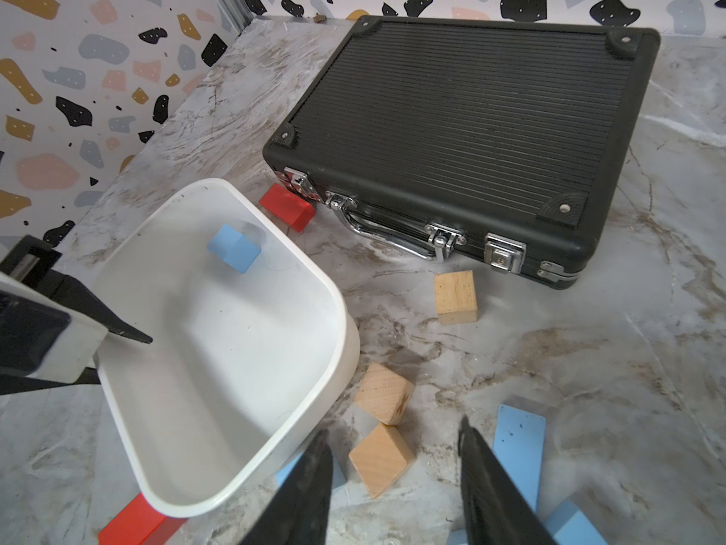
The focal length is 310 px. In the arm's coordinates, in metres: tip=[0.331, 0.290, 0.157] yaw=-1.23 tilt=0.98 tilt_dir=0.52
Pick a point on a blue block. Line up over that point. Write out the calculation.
Blue block: pixel (229, 245)
Where the gripper would land: (448, 446)
Gap right in the picture ≈ -0.187 m
Gap up in the picture ≈ 0.153 m
Picture right, in the arm's axes = (cos(yaw), sin(yaw)) = (cos(-1.23), sin(-1.23)) = (0.334, -0.942)
Picture up, in the arm's axes = (-sin(yaw), cos(yaw)) = (0.942, 0.334)
Move = gap right × picture right + gap up × picture up = -0.187 × (0.334, -0.942) + 0.153 × (0.942, 0.334) = (0.082, 0.227) m
Goal = tip + move = (0.331, 0.290) + (0.082, 0.227) = (0.413, 0.517) m
Distance to move = √(0.082² + 0.227²) = 0.241 m
Already lined up (within 0.02 m)? 0.241 ≥ 0.02, so no
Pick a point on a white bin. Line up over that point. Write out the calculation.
White bin: pixel (220, 396)
Where the gripper would land: (448, 446)
Gap right in the picture ≈ -0.193 m
Gap up in the picture ≈ 0.034 m
Picture right, in the arm's axes = (cos(yaw), sin(yaw)) = (cos(-1.23), sin(-1.23)) = (0.334, -0.942)
Picture up, in the arm's axes = (-sin(yaw), cos(yaw)) = (0.942, 0.334)
Move = gap right × picture right + gap up × picture up = -0.193 × (0.334, -0.942) + 0.034 × (0.942, 0.334) = (-0.032, 0.193) m
Goal = tip + move = (0.331, 0.290) + (-0.032, 0.193) = (0.299, 0.483) m
Distance to move = √((-0.032)² + 0.193²) = 0.196 m
Already lined up (within 0.02 m)? 0.196 ≥ 0.02, so no
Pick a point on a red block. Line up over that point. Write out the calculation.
Red block: pixel (281, 201)
Where the gripper would land: (448, 446)
Gap right in the picture ≈ -0.160 m
Gap up in the picture ≈ 0.215 m
Picture right, in the arm's axes = (cos(yaw), sin(yaw)) = (cos(-1.23), sin(-1.23)) = (0.334, -0.942)
Picture up, in the arm's axes = (-sin(yaw), cos(yaw)) = (0.942, 0.334)
Move = gap right × picture right + gap up × picture up = -0.160 × (0.334, -0.942) + 0.215 × (0.942, 0.334) = (0.149, 0.223) m
Goal = tip + move = (0.331, 0.290) + (0.149, 0.223) = (0.480, 0.513) m
Distance to move = √(0.149² + 0.223²) = 0.268 m
Already lined up (within 0.02 m)? 0.268 ≥ 0.02, so no
